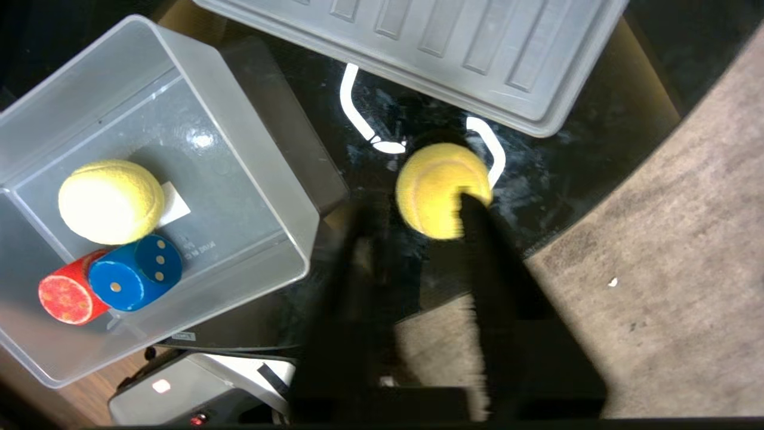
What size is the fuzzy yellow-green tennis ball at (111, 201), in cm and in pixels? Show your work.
True size ≈ 6.3 cm
Edges: (111, 159), (111, 244)
Size in the image = 244 − 159 = 85 px
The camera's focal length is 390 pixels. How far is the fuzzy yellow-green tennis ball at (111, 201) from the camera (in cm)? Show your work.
Depth = focal length × true size ÷ size in the image = 390 × 6.3 ÷ 85 = 28.9 cm
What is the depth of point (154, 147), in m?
0.311
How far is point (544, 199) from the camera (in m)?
0.302
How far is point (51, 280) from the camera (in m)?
0.308
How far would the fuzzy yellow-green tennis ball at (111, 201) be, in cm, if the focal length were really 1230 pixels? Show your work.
Depth = focal length × true size ÷ size in the image = 1230 × 6.3 ÷ 85 = 91.2 cm
